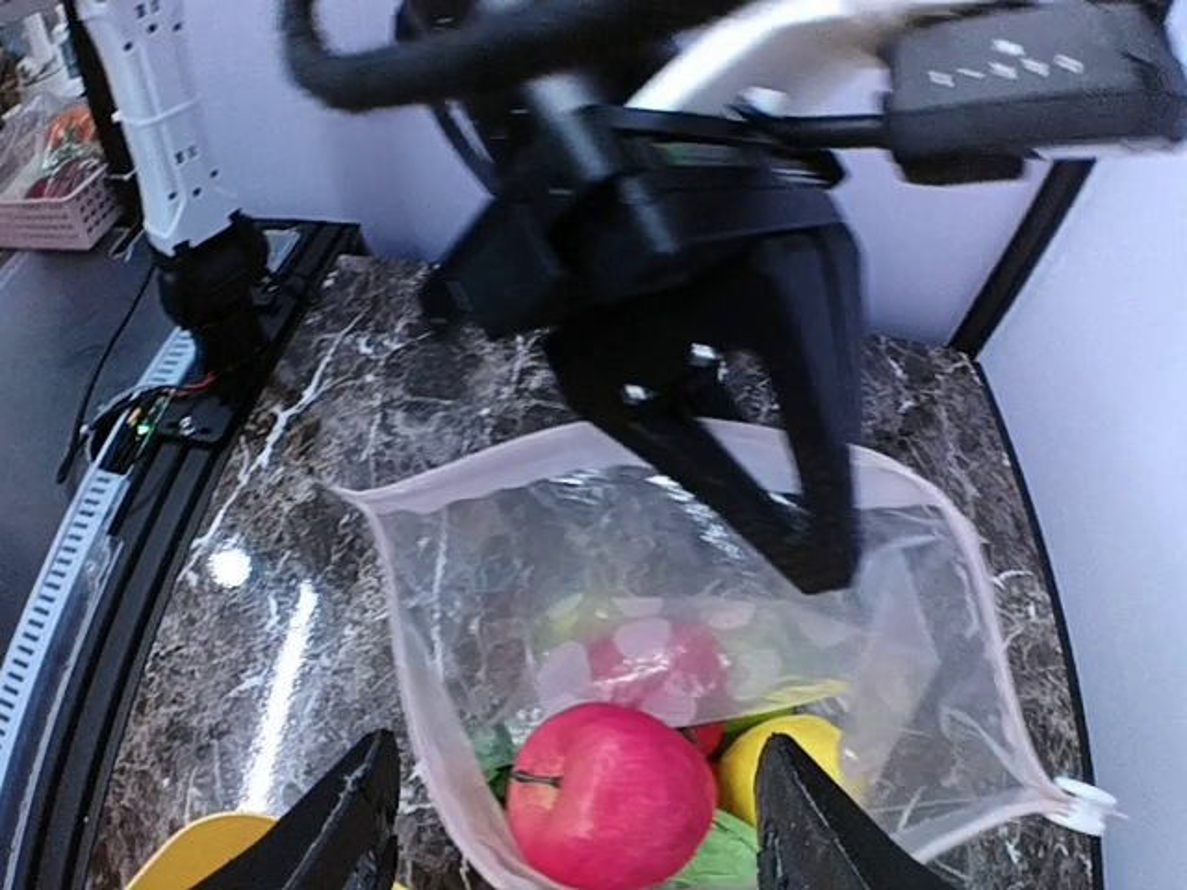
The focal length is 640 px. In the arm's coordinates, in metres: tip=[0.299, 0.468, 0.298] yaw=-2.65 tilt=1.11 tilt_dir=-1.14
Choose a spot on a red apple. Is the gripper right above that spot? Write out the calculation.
Red apple: at (612, 796)
Where the gripper would land: (534, 822)
Error right in the picture: about 0.025 m
Error up in the picture: about 0.008 m
Picture right, in the arm's axes = (cos(yaw), sin(yaw)) = (cos(-2.65), sin(-2.65)) = (-0.882, -0.472)
Picture up, in the arm's axes = (-sin(yaw), cos(yaw)) = (0.472, -0.882)
Move = error right * picture right + error up * picture up = 0.025 * (-0.882, -0.472) + 0.008 * (0.472, -0.882) = (-0.018, -0.019) m
Target = tip + move = (0.299, 0.468) + (-0.018, -0.019) = (0.281, 0.449) m
Distance to move = sqrt((-0.018)^2 + (-0.019)^2) = 0.026 m
Lined up (within 0.02 m)? 0.026 >= 0.02, so no
